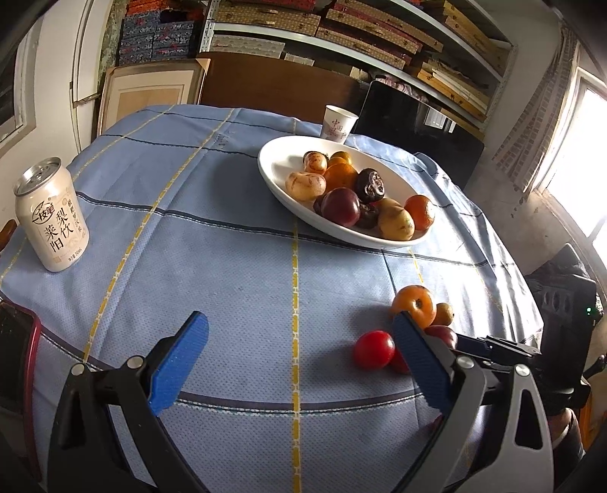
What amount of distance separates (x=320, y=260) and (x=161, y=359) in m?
0.18

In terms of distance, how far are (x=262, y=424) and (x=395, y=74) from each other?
1.55m

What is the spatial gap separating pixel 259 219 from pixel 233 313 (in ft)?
0.37

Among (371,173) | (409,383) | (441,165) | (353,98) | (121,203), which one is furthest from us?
(441,165)

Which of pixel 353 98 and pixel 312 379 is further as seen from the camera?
pixel 353 98

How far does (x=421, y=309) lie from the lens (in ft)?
0.59

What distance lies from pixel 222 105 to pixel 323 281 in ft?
4.03

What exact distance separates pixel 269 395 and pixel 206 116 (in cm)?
53.3

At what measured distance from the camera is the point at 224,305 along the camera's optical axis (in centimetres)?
17.1

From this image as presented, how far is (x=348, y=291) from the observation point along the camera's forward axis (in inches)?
8.41

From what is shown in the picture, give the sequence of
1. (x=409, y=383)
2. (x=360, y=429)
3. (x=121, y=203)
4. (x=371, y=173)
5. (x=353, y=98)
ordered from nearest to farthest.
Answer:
(x=360, y=429) < (x=409, y=383) < (x=121, y=203) < (x=371, y=173) < (x=353, y=98)

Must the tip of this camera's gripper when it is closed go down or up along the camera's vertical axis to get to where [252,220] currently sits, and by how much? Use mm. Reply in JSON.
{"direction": "up", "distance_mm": 66}

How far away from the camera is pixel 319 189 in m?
0.25

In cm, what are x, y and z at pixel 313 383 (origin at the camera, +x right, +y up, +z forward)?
(0.9, -9.6, 14.7)

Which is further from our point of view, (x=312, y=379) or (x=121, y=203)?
(x=121, y=203)

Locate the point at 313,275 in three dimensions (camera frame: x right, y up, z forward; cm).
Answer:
(1.2, -2.4, 21.6)

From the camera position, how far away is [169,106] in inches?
17.05

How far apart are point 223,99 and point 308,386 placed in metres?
1.31

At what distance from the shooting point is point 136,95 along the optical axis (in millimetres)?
810

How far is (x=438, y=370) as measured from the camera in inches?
2.58

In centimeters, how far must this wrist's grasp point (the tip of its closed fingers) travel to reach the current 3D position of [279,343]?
4.9

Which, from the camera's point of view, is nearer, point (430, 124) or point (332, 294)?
point (332, 294)

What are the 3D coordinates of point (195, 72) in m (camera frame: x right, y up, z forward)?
(-0.536, 0.906, 0.841)

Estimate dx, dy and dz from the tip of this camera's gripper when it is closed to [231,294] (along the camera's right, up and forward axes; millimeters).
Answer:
(-55, -1, 49)

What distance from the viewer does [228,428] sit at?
110 mm

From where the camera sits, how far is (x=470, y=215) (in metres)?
0.46

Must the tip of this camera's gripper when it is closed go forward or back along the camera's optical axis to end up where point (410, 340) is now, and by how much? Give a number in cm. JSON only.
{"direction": "back", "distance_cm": 3.9}
